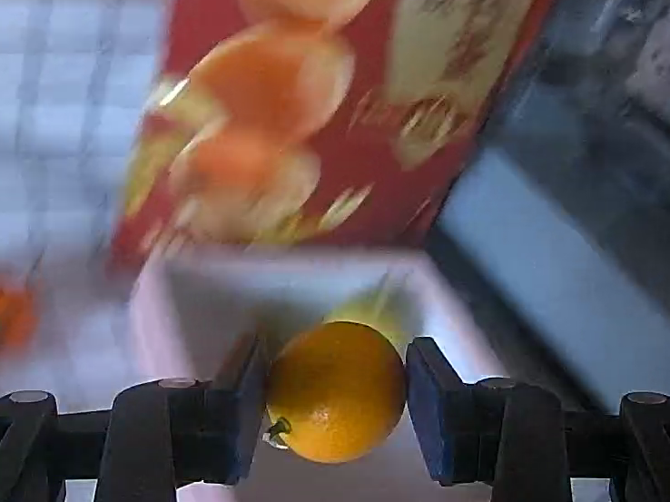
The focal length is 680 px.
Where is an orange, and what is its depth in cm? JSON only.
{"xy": [336, 390], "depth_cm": 12.7}
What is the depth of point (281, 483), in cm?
35.6
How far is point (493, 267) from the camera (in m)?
0.537
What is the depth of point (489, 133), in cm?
55.2
